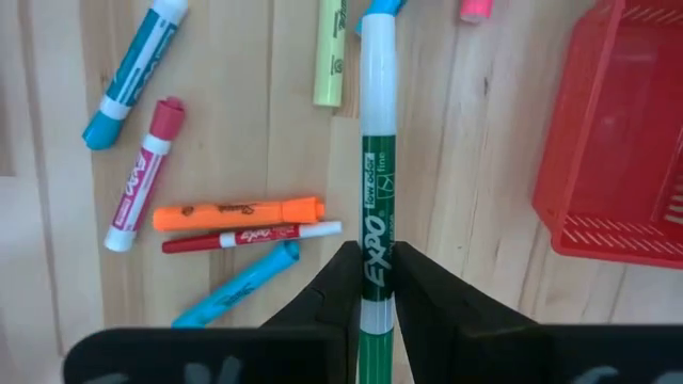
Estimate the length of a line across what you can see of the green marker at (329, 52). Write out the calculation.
Real size ~ 1.7 cm
Edges: (317, 52), (344, 53)
Apparent size = sqrt((344 - 317)**2 + (53 - 52)**2) = 27 px
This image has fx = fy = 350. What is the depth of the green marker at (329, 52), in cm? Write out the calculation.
Depth = focal length * real size / apparent size = 350 * 1.7 / 27 = 22.0 cm
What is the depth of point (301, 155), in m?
0.248
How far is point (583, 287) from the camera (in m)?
0.260
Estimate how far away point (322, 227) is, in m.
0.250
